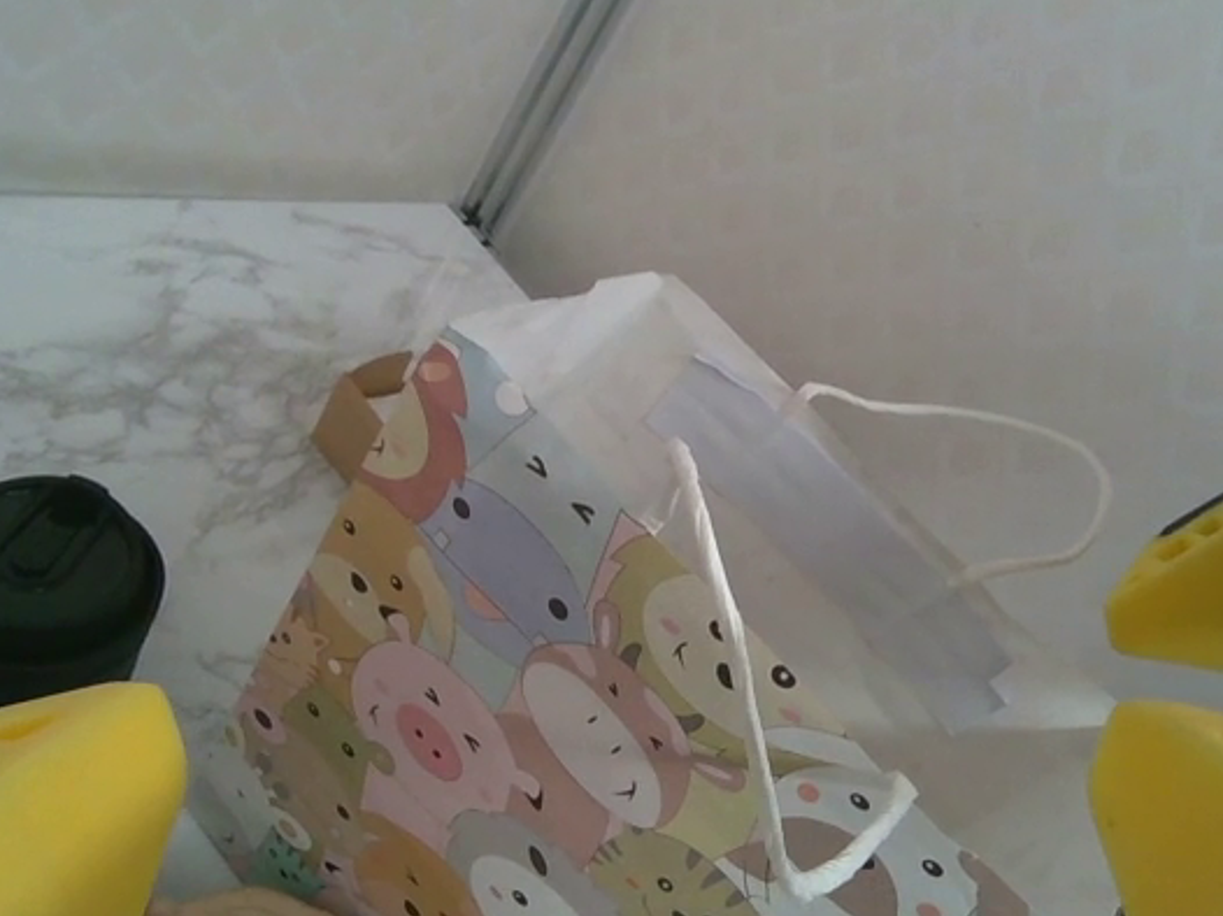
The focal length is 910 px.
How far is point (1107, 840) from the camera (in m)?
0.09
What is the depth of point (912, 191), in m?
0.66
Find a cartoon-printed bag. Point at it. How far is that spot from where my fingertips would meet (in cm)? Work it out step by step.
Where the fingertips would meet: at (638, 740), depth ≈ 9.5 cm
Cartoon-printed bag: at (484, 752), depth ≈ 25.7 cm
Forward = object depth - fingertip depth = 25.7 - 9.5 = 16.2 cm
Right of the fingertips ≈ -4.2 cm
Down from the fingertips ≈ 5.4 cm
Straight-line distance = √(forward² + right² + down²) = √(16.2² + (-4.2)² + 5.4²) = 17.6 cm
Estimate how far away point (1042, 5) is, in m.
0.59
